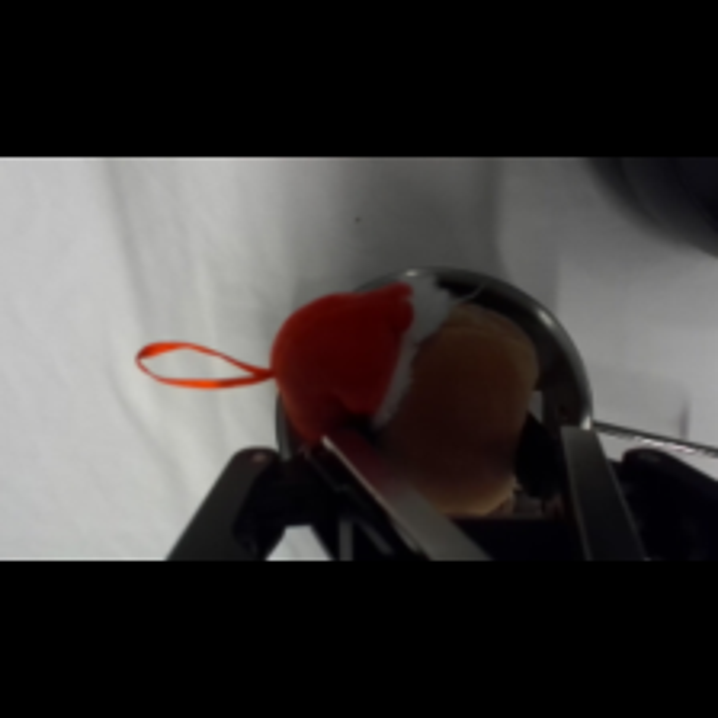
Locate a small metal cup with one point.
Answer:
(546,328)

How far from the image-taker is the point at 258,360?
8.22 inches

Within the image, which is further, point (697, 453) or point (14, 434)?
point (14, 434)

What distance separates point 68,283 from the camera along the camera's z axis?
204 mm

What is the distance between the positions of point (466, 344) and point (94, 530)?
0.248 metres

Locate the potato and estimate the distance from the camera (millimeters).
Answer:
(469,408), 119 millimeters

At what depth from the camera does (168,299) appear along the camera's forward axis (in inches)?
8.02

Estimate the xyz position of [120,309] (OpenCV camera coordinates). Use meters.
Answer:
(-0.127, -0.029, 0.206)

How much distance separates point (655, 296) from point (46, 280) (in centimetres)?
31.3

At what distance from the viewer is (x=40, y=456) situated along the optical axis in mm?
225

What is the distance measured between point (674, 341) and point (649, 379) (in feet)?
0.074

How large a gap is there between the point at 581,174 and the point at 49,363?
11.49 inches

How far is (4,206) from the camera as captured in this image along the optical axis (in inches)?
7.75

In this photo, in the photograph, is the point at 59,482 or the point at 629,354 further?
the point at 59,482

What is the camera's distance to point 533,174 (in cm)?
18.5

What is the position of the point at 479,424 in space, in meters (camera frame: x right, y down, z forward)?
(0.037, 0.019, 0.120)

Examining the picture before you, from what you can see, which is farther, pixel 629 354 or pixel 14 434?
pixel 14 434

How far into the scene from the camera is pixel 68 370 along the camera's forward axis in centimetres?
21.3

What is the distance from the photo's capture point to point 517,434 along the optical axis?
0.122 metres
